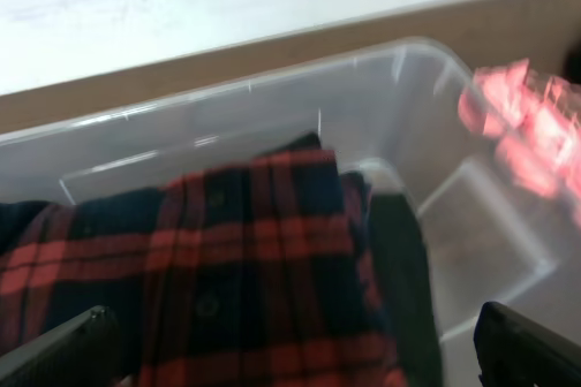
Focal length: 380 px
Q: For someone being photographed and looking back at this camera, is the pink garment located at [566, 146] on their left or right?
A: Left.
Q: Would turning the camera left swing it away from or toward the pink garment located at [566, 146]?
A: Away from.
